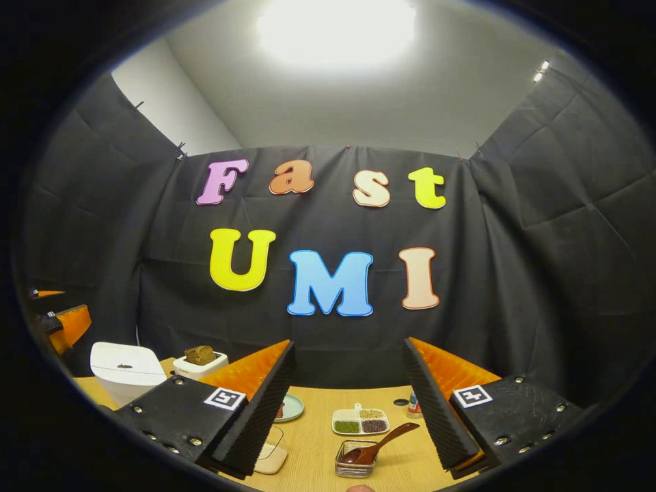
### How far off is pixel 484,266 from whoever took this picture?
78.9 cm

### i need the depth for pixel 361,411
48.2 cm

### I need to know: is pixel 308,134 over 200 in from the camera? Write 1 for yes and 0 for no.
0

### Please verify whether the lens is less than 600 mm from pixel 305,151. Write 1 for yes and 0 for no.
0

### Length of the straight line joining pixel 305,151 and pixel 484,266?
116.7 cm

